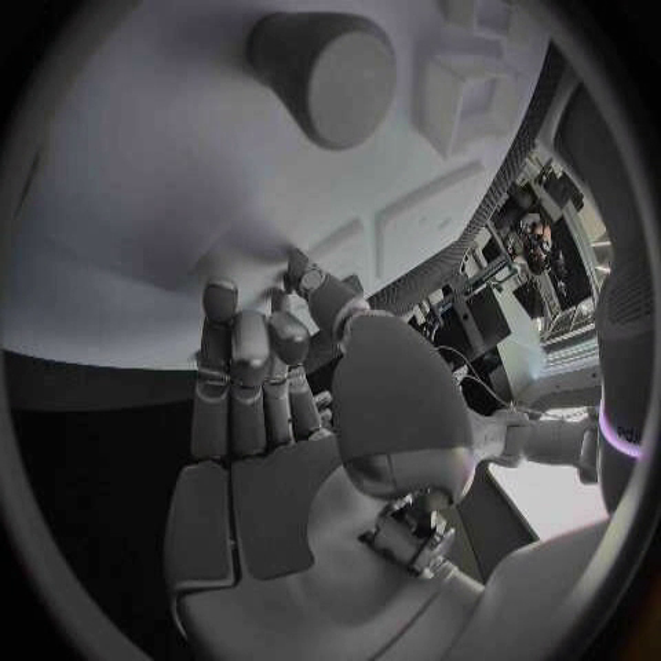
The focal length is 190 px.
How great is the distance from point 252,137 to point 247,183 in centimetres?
1.8

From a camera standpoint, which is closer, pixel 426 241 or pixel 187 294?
pixel 187 294

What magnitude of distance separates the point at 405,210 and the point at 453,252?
29.1cm

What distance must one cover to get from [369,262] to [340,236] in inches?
2.54

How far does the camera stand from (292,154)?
0.06 m

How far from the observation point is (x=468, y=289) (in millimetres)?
1023

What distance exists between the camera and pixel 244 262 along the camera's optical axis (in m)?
0.10

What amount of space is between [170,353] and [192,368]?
4.8 centimetres

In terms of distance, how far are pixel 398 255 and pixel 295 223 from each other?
141 millimetres

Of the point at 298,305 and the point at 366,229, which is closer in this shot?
the point at 366,229

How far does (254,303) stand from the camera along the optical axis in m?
0.14

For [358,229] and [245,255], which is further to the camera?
[358,229]

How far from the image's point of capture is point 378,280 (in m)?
0.23

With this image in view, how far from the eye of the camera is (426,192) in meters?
0.12

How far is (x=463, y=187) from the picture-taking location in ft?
0.40

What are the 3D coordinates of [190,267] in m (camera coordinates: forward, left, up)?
(0.079, 0.070, 0.026)

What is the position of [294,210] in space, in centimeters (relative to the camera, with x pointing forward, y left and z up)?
(9.0, 1.7, 5.1)

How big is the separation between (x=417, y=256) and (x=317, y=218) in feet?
0.61

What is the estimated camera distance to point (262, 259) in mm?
108

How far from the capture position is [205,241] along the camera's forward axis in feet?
0.24

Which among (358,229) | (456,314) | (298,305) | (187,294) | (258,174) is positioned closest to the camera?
(258,174)

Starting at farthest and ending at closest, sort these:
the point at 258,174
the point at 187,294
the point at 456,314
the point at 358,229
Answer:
the point at 456,314
the point at 358,229
the point at 187,294
the point at 258,174

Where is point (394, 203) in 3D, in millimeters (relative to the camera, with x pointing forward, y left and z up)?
(118, -51, 75)
